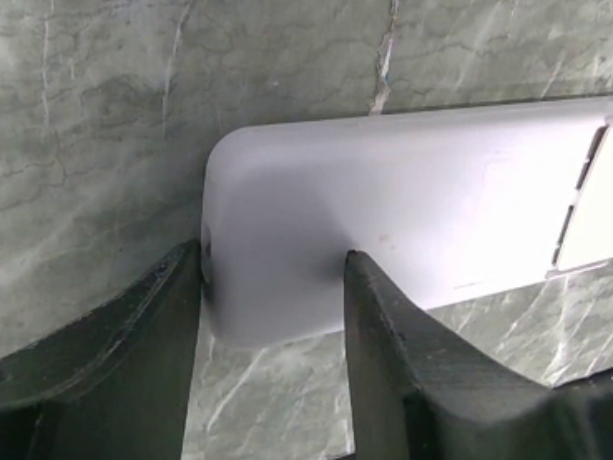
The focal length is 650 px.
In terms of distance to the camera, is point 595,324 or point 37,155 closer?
point 37,155

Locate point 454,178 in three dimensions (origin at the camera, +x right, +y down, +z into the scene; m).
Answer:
(0.034, -0.012, 0.151)

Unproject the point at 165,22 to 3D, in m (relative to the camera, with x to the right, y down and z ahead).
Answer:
(-0.027, -0.040, 0.122)

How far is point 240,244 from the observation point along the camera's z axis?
0.136 meters

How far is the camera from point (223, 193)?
0.130m

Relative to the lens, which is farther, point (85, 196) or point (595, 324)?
point (595, 324)

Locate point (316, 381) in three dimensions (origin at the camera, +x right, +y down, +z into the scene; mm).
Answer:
(3, 44, 196)

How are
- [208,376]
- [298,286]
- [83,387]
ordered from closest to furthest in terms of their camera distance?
1. [83,387]
2. [298,286]
3. [208,376]

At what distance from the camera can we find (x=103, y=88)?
124 millimetres

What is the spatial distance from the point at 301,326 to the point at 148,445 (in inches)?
2.48

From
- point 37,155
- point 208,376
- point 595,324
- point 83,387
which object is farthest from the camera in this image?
point 595,324

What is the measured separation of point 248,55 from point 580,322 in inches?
6.84

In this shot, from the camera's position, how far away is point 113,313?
4.03 inches

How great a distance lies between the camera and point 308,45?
13.8 centimetres

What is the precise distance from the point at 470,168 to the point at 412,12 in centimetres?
3.8

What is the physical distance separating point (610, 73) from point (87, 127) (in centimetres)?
14.4

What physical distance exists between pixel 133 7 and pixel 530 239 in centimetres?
11.7

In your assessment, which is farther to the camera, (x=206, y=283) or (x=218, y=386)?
(x=218, y=386)

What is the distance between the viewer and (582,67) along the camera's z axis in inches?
6.98

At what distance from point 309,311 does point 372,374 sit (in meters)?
0.061

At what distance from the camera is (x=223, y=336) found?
150mm

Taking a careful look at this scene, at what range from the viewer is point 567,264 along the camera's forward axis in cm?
18.9

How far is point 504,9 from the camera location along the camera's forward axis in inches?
6.13
